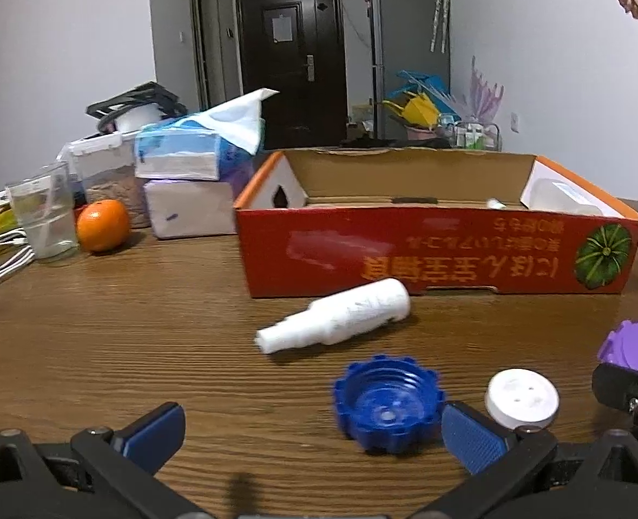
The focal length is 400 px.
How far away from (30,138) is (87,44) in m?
0.87

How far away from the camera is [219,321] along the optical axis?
284 mm

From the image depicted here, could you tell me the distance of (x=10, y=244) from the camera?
0.48 meters

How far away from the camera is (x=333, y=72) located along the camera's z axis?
4300 millimetres

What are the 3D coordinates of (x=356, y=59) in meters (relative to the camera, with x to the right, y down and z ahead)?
(0.422, -2.289, 4.213)

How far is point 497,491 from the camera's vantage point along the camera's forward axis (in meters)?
0.06

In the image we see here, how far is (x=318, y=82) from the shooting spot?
4347 mm

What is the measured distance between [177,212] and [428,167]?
0.979ft

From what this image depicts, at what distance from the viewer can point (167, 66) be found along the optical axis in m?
2.51

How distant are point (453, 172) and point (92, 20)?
2.84 metres

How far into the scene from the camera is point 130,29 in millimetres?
2174

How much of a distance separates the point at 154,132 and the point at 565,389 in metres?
0.43

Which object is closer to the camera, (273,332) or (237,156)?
(273,332)

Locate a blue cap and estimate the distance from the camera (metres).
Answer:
(387,405), 0.197 metres

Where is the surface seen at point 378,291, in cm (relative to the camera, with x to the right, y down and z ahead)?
(3.8, 2.0, 25.6)

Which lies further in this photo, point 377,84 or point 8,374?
point 377,84

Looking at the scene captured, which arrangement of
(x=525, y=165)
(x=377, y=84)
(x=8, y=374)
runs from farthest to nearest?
(x=377, y=84) → (x=525, y=165) → (x=8, y=374)

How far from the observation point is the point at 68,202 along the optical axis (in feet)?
1.38

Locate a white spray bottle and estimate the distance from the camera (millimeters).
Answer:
[336, 316], 241 millimeters

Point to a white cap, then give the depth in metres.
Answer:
(523,398), 0.186 metres
